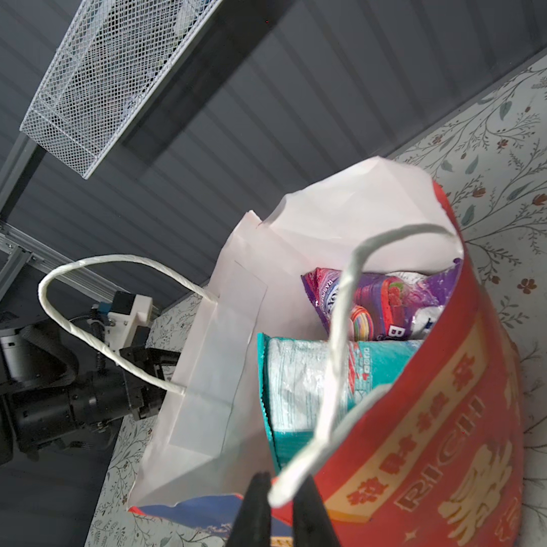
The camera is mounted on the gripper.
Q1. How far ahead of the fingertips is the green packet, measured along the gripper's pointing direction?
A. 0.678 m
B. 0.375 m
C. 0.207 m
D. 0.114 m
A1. D.

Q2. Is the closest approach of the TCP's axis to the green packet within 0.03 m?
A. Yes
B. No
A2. B.

